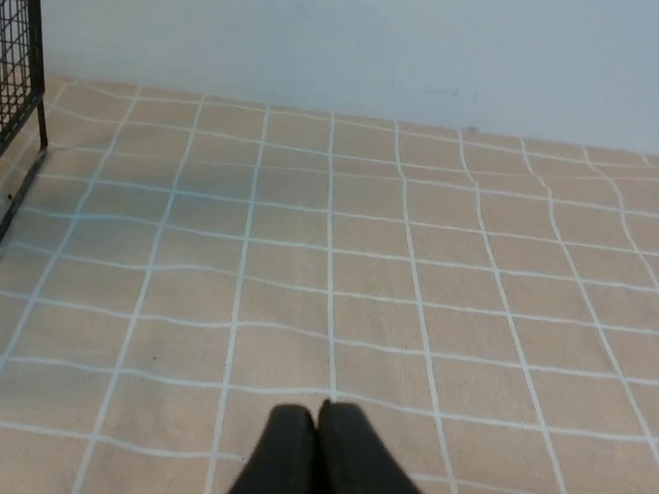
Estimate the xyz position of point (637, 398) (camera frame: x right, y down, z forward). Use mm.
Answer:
(159, 79, 413)

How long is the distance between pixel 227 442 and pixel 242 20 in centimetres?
36.1

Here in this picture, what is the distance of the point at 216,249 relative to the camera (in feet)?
1.52

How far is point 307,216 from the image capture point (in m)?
0.51

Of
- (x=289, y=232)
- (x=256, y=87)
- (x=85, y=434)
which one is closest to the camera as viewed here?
(x=85, y=434)

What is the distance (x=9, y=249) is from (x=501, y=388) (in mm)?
281

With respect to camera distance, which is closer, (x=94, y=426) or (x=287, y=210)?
(x=94, y=426)

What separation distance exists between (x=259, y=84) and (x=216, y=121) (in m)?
0.06

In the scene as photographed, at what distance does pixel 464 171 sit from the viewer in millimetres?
589

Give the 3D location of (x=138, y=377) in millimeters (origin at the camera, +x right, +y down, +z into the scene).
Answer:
(-93, 63, 368)

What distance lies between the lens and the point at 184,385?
369 mm

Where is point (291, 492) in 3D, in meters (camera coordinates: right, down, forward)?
(-0.004, 0.028, 0.088)

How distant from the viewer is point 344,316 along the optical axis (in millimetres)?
432

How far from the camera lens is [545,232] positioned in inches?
21.15

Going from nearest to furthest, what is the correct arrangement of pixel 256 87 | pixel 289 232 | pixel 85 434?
pixel 85 434 < pixel 289 232 < pixel 256 87

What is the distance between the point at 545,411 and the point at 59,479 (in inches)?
9.25

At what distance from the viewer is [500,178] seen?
0.59 meters

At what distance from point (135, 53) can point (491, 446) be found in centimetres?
41.4

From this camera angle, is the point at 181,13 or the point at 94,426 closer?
the point at 94,426

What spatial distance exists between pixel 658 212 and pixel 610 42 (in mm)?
135

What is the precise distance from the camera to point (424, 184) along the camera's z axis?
0.57m

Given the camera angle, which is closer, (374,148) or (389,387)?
(389,387)

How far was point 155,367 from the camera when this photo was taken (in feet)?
1.23
